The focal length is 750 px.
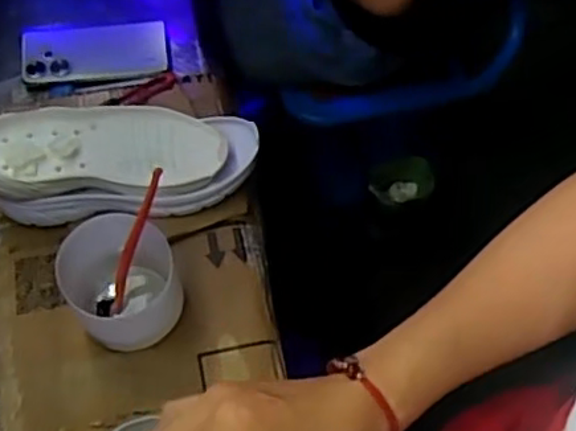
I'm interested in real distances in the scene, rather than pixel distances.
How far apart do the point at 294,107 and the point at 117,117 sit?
440 millimetres

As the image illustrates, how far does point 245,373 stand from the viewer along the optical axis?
659 millimetres

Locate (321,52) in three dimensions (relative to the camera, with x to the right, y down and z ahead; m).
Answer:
(0.046, -0.226, 1.046)

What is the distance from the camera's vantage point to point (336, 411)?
1.159ft

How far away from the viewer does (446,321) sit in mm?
384

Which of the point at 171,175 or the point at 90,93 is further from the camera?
the point at 90,93

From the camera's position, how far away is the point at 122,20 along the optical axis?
0.873m

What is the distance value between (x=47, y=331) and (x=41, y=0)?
437mm

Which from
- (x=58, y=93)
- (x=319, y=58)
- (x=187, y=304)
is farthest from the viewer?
(x=319, y=58)

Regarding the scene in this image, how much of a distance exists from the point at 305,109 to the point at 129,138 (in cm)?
44.1

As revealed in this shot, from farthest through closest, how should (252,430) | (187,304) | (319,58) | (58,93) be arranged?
(319,58), (58,93), (187,304), (252,430)

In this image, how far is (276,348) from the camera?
668 millimetres

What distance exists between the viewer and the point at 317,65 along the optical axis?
1.060 meters

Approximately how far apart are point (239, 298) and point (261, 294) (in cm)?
2.3

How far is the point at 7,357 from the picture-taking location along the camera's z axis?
2.184 feet

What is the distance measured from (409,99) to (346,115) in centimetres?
9.5

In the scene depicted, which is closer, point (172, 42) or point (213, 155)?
point (213, 155)

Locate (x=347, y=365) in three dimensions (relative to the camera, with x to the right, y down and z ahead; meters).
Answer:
(0.030, 0.075, 0.378)

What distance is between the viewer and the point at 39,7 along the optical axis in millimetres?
895

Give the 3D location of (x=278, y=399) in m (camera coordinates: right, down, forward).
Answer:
(-0.004, 0.085, 0.349)

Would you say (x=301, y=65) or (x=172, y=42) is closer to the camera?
(x=172, y=42)

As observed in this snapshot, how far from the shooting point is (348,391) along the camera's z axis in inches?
14.42

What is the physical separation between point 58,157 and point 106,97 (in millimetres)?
151
